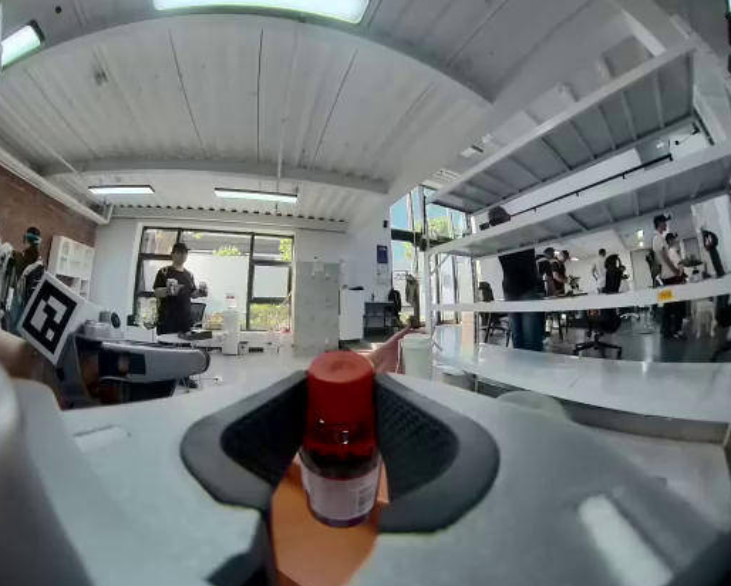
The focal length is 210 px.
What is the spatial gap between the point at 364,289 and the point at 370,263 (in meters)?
0.623

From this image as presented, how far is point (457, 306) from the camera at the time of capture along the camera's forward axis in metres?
1.399

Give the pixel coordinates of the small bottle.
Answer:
[339, 468]

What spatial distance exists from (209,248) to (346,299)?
122.45 inches

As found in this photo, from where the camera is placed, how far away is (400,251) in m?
5.577

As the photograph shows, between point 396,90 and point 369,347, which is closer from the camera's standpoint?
point 396,90

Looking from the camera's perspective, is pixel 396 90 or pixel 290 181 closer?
pixel 396 90

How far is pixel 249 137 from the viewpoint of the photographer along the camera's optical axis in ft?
6.034

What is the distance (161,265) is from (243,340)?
8.247ft

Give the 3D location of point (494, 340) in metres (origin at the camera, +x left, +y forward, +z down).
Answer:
(-2.729, 4.270, 1.045)

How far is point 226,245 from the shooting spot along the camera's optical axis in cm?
395.8

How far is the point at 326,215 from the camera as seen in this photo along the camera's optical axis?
14.119ft

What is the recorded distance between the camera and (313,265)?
407.4 centimetres

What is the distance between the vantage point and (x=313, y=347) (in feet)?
13.130

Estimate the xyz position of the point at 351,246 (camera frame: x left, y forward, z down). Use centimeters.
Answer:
(30.2, 478.6, -104.9)

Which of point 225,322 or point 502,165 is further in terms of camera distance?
point 225,322

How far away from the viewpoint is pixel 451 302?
6293 mm

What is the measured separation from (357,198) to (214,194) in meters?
2.595
